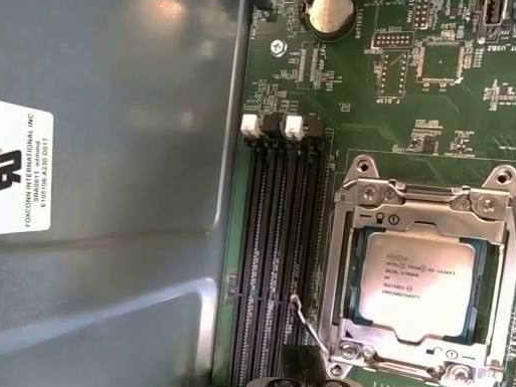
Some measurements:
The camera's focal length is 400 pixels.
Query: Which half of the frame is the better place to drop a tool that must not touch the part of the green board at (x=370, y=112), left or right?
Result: left
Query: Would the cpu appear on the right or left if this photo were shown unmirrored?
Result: right
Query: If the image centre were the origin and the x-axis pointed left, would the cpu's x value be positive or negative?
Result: negative
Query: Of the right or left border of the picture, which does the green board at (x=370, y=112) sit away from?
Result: left
